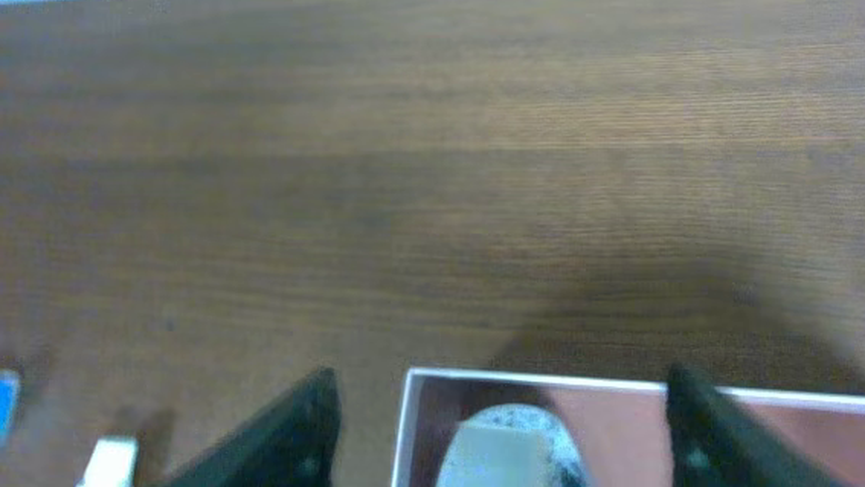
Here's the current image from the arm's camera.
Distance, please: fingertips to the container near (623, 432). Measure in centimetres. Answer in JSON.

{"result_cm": 15.0}

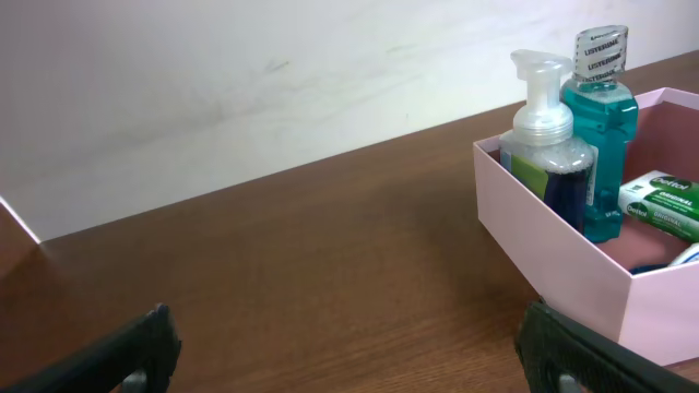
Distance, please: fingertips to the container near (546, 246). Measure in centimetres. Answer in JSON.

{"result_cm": 20.9}

